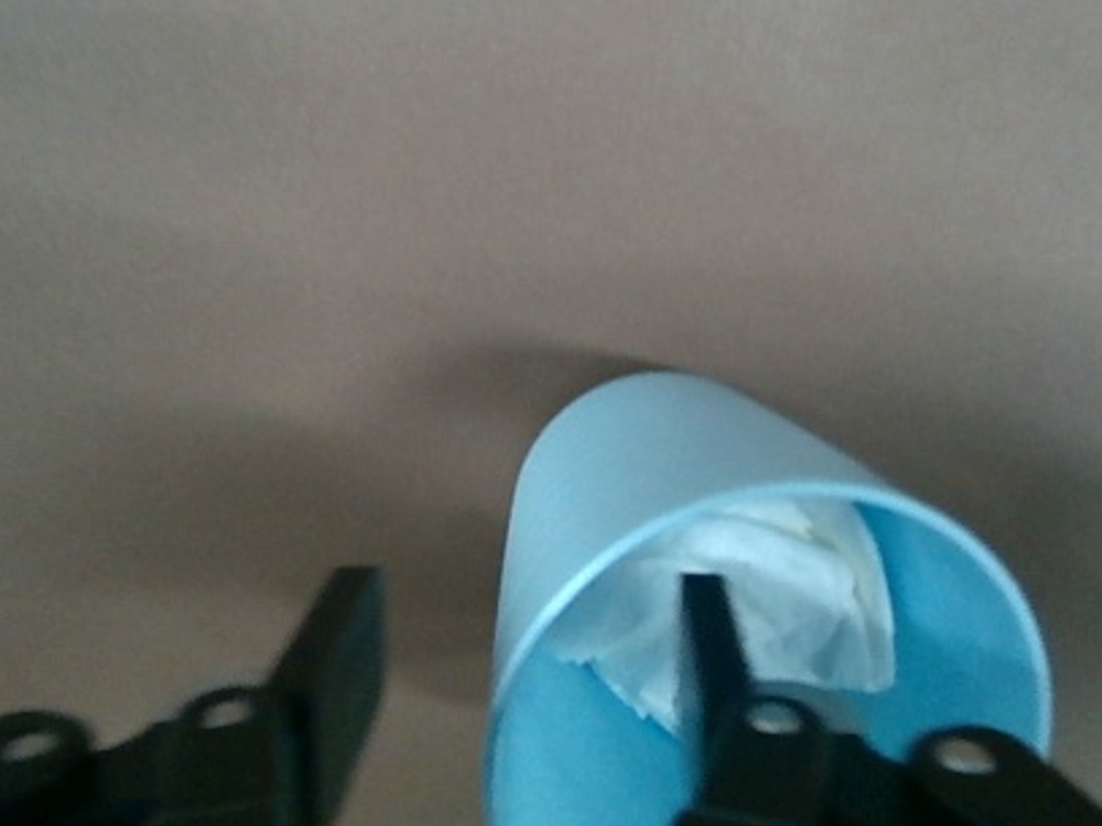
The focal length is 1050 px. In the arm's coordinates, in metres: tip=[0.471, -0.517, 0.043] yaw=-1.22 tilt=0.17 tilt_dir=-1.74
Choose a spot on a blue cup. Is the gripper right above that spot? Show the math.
Blue cup: at (588, 784)
Spot straight below the gripper: (508, 548)
Error right in the image: about 0.009 m
Error up in the image: about -0.020 m
Image right, in the arm's axes = (cos(yaw), sin(yaw)) = (cos(-1.22), sin(-1.22)) = (0.344, -0.939)
Image up, in the arm's axes = (-sin(yaw), cos(yaw)) = (0.939, 0.344)
Move = error right * image right + error up * image up = 0.009 * (0.344, -0.939) + (-0.020) * (0.939, 0.344) = (-0.016, -0.015) m
New position = tip + move = (0.471, -0.517) + (-0.016, -0.015) = (0.455, -0.532) m
Distance to move = sqrt((-0.016)^2 + (-0.015)^2) = 0.022 m
Lined up (within 0.02 m)? 0.022 >= 0.02, so no
